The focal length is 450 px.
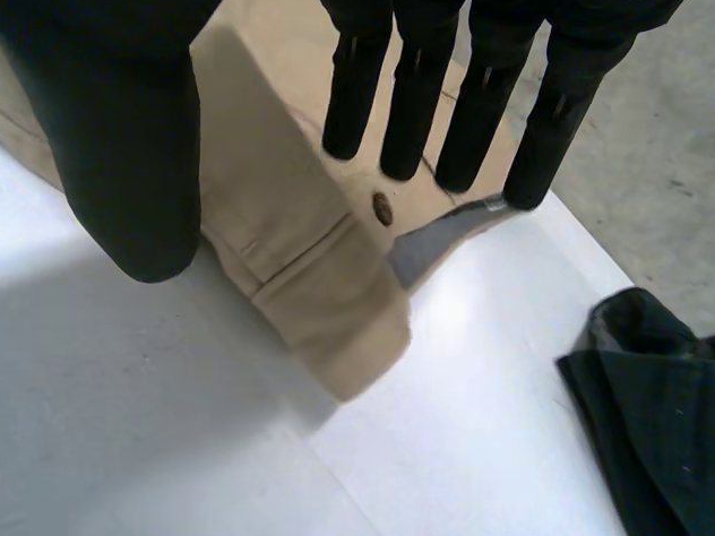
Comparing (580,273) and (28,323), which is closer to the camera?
(28,323)

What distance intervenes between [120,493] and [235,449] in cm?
3.2

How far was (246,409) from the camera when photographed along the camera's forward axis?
0.14 meters

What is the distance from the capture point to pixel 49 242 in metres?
0.13

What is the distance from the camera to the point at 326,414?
15.8cm

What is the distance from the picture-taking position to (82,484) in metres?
0.11

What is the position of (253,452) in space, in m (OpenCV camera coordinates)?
(-0.032, 0.056, 0.136)

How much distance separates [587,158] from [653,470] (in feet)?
1.41

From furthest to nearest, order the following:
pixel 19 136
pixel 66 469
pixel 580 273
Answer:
pixel 580 273, pixel 19 136, pixel 66 469

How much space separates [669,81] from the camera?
0.48m

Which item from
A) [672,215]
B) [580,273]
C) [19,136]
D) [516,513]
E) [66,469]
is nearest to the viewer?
[66,469]

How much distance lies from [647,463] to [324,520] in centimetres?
16.7

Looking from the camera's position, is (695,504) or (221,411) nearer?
(221,411)

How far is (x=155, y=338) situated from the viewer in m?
0.13

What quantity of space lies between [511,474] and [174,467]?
0.15 metres

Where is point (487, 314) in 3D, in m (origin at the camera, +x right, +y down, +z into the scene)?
(0.076, 0.027, 0.263)

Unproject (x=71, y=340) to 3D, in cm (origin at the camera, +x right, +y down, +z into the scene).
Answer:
(-7.8, 2.0, 12.1)

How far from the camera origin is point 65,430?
0.11 metres

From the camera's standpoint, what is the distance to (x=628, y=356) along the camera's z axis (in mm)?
231

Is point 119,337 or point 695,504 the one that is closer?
point 119,337

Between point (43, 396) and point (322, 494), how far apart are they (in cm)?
8.4

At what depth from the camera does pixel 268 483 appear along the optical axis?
133 mm

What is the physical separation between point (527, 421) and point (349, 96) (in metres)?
0.18
